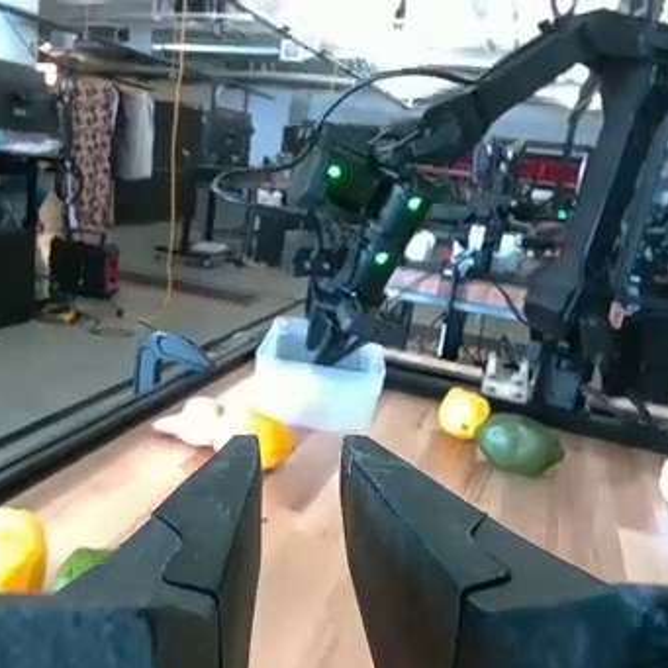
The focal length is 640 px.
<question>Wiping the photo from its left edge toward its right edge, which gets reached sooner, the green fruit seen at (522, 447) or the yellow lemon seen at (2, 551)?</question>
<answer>The yellow lemon</answer>
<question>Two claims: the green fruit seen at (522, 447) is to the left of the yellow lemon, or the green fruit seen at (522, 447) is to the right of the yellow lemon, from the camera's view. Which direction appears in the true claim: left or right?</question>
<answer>Right</answer>
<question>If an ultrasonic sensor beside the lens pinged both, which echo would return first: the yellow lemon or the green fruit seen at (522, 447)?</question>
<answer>The yellow lemon</answer>
